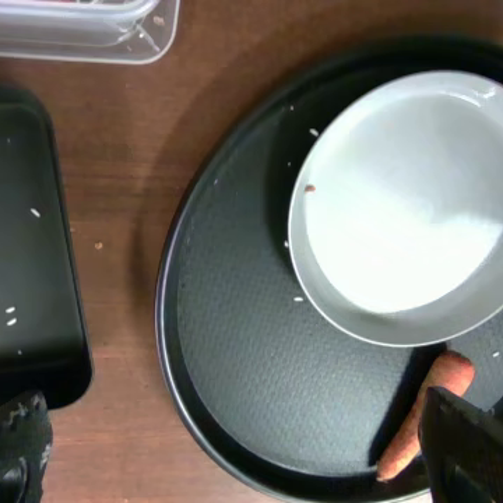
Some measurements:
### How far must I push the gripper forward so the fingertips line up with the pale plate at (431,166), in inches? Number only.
9.7

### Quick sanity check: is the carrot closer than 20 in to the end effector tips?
Yes.

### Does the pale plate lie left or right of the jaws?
right

